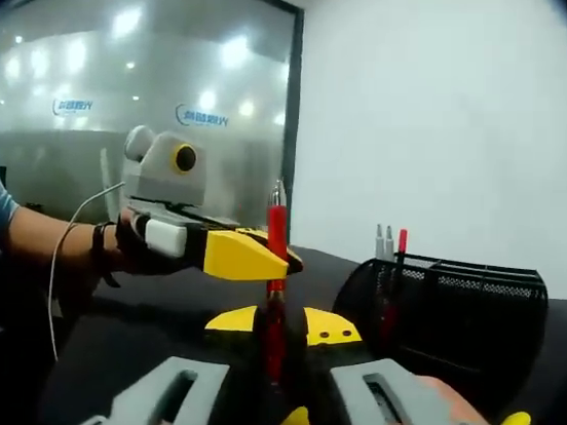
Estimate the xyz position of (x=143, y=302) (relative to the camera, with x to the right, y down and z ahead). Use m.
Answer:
(-0.206, 0.133, 0.251)

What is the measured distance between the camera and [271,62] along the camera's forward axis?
963mm

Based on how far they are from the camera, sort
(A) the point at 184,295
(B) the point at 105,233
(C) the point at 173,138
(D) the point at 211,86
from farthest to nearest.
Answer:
(D) the point at 211,86
(A) the point at 184,295
(B) the point at 105,233
(C) the point at 173,138

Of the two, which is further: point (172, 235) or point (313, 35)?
point (313, 35)

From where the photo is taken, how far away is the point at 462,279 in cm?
15.6

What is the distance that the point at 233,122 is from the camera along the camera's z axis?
0.893 meters

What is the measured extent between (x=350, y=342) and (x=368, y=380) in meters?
0.022

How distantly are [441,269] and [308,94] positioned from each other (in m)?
0.977

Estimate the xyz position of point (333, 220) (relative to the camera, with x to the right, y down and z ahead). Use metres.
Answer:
(0.182, 0.028, 0.780)

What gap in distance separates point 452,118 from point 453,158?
10.9 cm

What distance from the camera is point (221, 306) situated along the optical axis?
11.56 inches

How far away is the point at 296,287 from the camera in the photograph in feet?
1.350

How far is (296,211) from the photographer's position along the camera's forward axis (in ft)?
3.216

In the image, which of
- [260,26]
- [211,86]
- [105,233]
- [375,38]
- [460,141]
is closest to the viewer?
[105,233]

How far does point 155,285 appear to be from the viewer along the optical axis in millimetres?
322

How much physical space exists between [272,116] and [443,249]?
914 mm

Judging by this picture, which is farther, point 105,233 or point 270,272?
point 105,233

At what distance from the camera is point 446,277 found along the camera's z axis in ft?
0.559

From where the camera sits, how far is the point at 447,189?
0.423 meters

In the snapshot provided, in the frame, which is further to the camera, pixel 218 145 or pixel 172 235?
pixel 218 145

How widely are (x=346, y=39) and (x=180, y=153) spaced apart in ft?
3.143

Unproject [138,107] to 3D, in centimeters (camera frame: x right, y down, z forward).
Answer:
(-60.3, -43.3, 67.3)

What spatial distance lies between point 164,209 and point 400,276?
24.9cm
